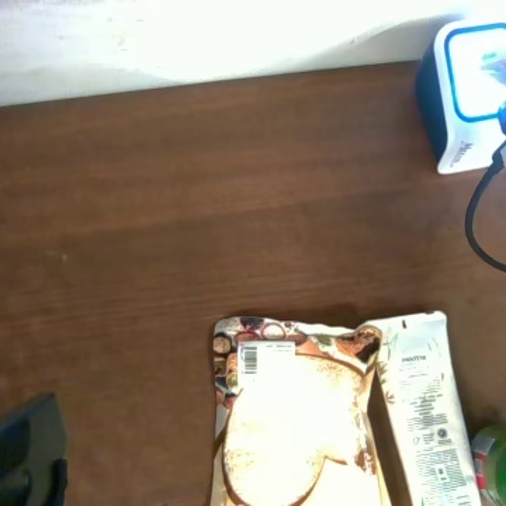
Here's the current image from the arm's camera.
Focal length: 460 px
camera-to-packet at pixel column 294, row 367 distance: 0.393 m
